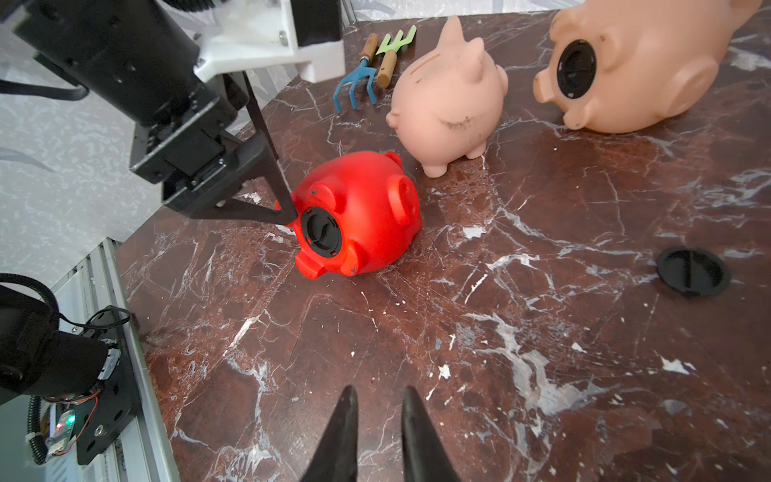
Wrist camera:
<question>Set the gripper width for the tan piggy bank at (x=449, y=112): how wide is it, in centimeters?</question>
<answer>10.5 cm</answer>
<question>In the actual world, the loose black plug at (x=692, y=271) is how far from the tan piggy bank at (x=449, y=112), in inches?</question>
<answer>8.4 in</answer>
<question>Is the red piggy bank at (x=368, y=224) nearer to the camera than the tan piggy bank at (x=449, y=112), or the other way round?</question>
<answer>The red piggy bank</answer>
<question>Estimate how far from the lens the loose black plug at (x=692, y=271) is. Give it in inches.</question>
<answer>7.5 in</answer>
